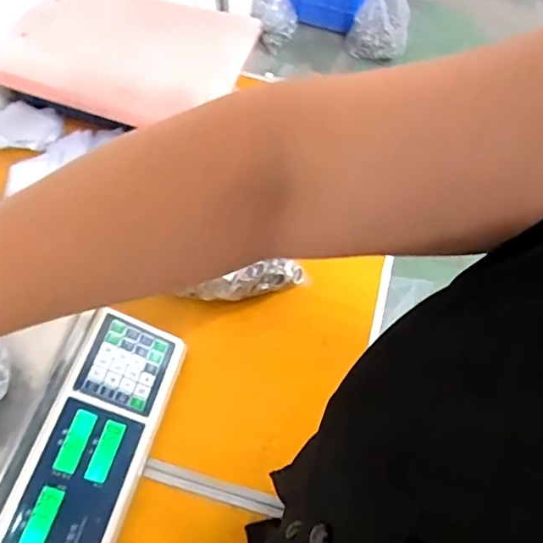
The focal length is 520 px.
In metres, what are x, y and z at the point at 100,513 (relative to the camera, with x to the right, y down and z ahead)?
(-0.165, 0.233, 0.515)

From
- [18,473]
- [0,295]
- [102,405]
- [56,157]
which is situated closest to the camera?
[0,295]

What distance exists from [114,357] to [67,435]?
3.39 inches

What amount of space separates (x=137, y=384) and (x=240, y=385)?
0.112 m

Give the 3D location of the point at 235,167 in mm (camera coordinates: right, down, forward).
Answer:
(-16, -47, 233)

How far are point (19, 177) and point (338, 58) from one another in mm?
1438

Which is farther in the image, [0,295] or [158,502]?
[158,502]

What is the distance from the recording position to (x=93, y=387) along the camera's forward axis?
0.541m

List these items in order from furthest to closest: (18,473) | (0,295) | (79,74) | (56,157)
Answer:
(56,157)
(79,74)
(18,473)
(0,295)

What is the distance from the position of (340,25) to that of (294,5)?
0.196 m

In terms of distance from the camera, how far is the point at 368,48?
5.796 ft

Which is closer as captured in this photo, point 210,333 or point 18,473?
point 18,473

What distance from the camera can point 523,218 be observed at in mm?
190

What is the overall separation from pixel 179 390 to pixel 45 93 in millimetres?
416

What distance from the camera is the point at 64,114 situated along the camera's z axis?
0.756 metres

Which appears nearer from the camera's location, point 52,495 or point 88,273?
point 88,273

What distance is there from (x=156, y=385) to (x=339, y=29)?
167.4 cm

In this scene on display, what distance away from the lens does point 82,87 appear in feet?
2.217

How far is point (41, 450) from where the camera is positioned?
0.506 m

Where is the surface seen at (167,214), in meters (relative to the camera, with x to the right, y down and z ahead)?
(-0.049, -0.027, 0.247)

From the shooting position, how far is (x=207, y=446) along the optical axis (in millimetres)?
574

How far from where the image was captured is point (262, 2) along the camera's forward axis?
1639 millimetres

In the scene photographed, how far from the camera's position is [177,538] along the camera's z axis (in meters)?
0.545
